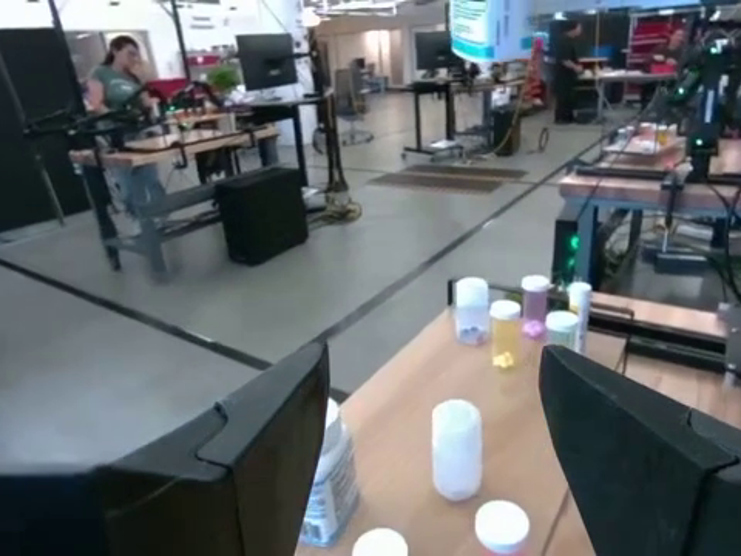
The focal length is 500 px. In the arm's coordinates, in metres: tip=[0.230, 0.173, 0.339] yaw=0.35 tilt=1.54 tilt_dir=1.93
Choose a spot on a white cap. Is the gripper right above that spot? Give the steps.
White cap: at (499, 519)
Going straight down, the gripper lands: below the image
Error right in the image ≈ 0.029 m
Error up in the image ≈ 0.092 m
Image right, in the arm's axes = (cos(yaw), sin(yaw)) = (cos(0.35), sin(0.35)) = (0.939, 0.343)
Image up, in the arm's axes = (-sin(yaw), cos(yaw)) = (-0.343, 0.939)
Move = error right · image right + error up · image up = 0.029 · (0.939, 0.343) + 0.092 · (-0.343, 0.939) = (-0.004, 0.096) m
New position = tip + move = (0.230, 0.173) + (-0.004, 0.096) = (0.226, 0.269) m
Length of the move = √((-0.004)² + 0.096²) = 0.096 m
Lined up (within 0.02 m)? 0.096 ≥ 0.02, so no
